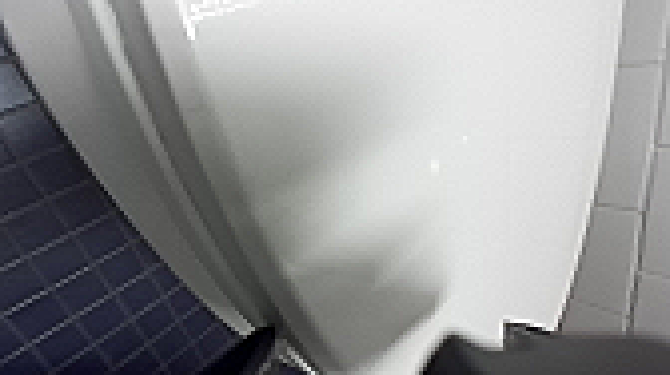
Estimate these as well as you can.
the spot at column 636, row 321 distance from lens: 45 cm.
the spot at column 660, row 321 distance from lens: 43 cm.
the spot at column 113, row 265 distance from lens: 50 cm.
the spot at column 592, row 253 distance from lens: 45 cm.
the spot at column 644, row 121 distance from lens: 36 cm.
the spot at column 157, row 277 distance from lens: 54 cm.
